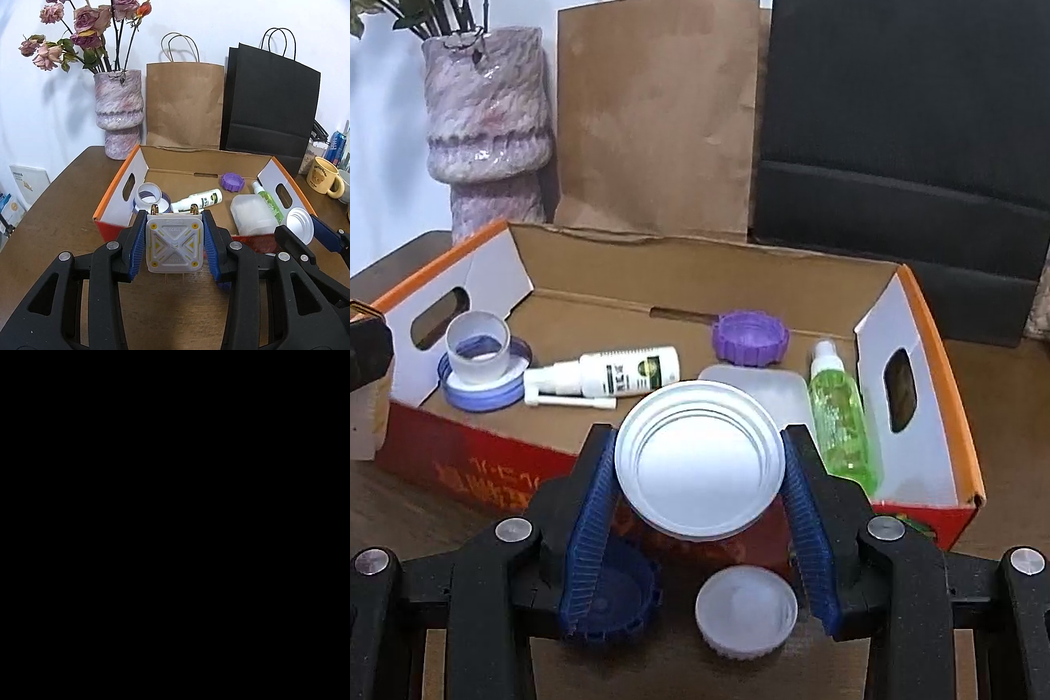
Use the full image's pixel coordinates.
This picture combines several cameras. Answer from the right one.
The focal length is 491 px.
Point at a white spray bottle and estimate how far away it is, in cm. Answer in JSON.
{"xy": [620, 372], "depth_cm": 28.6}
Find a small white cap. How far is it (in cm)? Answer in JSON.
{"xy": [745, 610], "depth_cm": 16.6}
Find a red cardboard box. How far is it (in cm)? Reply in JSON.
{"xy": [927, 325], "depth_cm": 25.8}
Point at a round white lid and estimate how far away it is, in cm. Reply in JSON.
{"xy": [698, 469], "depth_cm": 11.2}
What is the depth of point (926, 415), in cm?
21.5
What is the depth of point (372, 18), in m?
0.469
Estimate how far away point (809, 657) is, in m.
0.158
